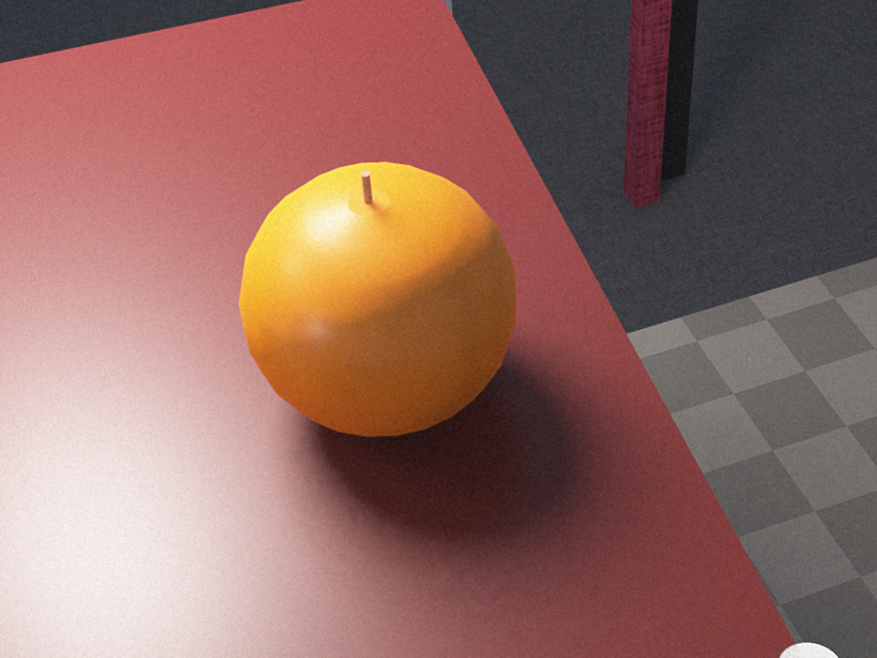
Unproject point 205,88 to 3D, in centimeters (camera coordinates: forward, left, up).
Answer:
(60.9, 9.0, 9.3)

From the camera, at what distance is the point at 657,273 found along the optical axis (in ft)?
6.329

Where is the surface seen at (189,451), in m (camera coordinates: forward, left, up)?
(0.478, 0.075, -0.037)

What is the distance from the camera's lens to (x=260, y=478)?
469mm

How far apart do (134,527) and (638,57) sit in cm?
148.4

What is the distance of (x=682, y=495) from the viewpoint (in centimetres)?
45.6

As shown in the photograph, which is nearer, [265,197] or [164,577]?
[164,577]

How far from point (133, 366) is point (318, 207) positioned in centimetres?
10.1

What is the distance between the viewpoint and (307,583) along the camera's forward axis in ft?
1.448

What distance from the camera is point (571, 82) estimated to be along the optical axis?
2213 mm

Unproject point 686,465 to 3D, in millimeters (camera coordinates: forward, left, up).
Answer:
(464, -73, -40)

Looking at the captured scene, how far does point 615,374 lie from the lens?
1.612 feet

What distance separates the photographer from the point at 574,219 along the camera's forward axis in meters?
2.007

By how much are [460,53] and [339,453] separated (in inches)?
8.15

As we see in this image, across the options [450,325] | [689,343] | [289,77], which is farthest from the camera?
[689,343]

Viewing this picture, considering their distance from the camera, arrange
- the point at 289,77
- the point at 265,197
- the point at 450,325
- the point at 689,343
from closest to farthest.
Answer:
1. the point at 450,325
2. the point at 265,197
3. the point at 289,77
4. the point at 689,343

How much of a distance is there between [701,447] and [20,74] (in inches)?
17.18

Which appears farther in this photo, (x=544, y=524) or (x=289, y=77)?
(x=289, y=77)

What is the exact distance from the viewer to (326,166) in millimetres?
572

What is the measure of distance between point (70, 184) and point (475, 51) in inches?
68.92

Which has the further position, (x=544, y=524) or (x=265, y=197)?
(x=265, y=197)

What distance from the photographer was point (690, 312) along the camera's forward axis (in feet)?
6.164

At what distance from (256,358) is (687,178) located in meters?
1.654
